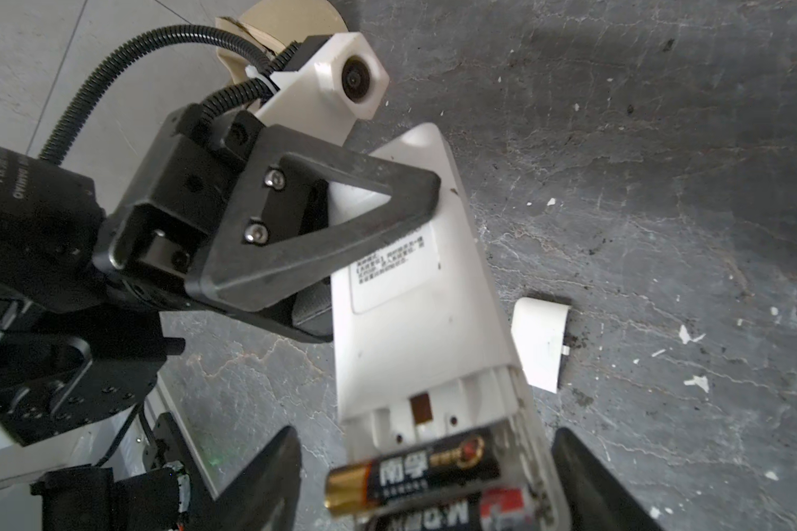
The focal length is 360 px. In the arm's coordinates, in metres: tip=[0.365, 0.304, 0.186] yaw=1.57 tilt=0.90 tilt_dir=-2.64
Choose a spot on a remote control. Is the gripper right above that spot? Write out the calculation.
Remote control: at (412, 307)
Where the gripper would land: (422, 442)
Offset right in the image ≈ -0.002 m
Offset up in the image ≈ 0.034 m
Image right, in the arm's axes = (cos(yaw), sin(yaw)) = (cos(1.57), sin(1.57)) = (0.001, 1.000)
Image up, in the arm's axes = (-sin(yaw), cos(yaw)) = (-1.000, 0.001)
Move = offset right × image right + offset up × image up = -0.002 × (0.001, 1.000) + 0.034 × (-1.000, 0.001) = (-0.034, -0.002) m
Target = tip + move = (0.365, 0.304) + (-0.034, -0.002) = (0.331, 0.302) m
Distance to move = √((-0.034)² + (-0.002)²) = 0.034 m
Lined up (within 0.02 m)? 0.034 ≥ 0.02, so no
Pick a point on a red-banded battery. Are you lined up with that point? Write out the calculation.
Red-banded battery: at (456, 525)
Where the gripper would land: (422, 442)
Offset right in the image ≈ 0.014 m
Offset up in the image ≈ -0.012 m
Image right, in the arm's axes = (cos(yaw), sin(yaw)) = (cos(1.57), sin(1.57)) = (0.001, 1.000)
Image up, in the arm's axes = (-sin(yaw), cos(yaw)) = (-1.000, 0.001)
Move = offset right × image right + offset up × image up = 0.014 × (0.001, 1.000) + (-0.012) × (-1.000, 0.001) = (0.012, 0.014) m
Target = tip + move = (0.365, 0.304) + (0.012, 0.014) = (0.377, 0.318) m
Distance to move = √(0.012² + 0.014²) = 0.018 m
Lined up (within 0.02 m)? 0.018 < 0.02, so yes
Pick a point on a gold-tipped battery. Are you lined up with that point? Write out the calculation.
Gold-tipped battery: at (412, 471)
Where the gripper would land: (422, 442)
Offset right in the image ≈ 0.002 m
Offset up in the image ≈ -0.003 m
Image right, in the arm's axes = (cos(yaw), sin(yaw)) = (cos(1.57), sin(1.57)) = (0.001, 1.000)
Image up, in the arm's axes = (-sin(yaw), cos(yaw)) = (-1.000, 0.001)
Move = offset right × image right + offset up × image up = 0.002 × (0.001, 1.000) + (-0.003) × (-1.000, 0.001) = (0.003, 0.002) m
Target = tip + move = (0.365, 0.304) + (0.003, 0.002) = (0.368, 0.306) m
Distance to move = √(0.003² + 0.002²) = 0.004 m
Lined up (within 0.02 m)? 0.004 < 0.02, so yes
